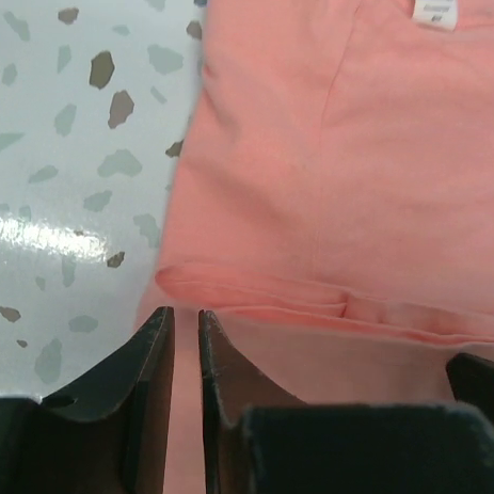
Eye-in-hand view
Q: On a round trip from its current spot to the white label near x=434, y=11 and back, does the gripper's return leg head left in the camera view?
A: no
B: yes
A: B
Q: Suppose the image is mirrored across its horizontal midline. Is the white label near x=434, y=11 then right or left of centre?
A: left
B: right
A: B
